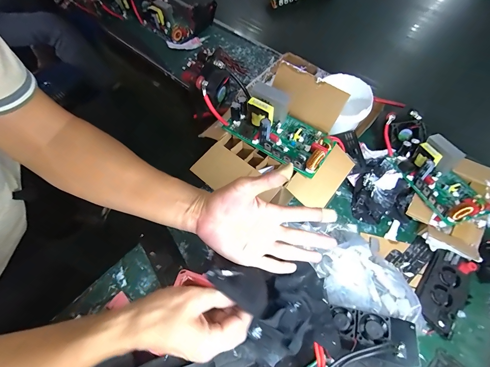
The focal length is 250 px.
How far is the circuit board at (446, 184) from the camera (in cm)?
49.5
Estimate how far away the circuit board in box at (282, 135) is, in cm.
43.7
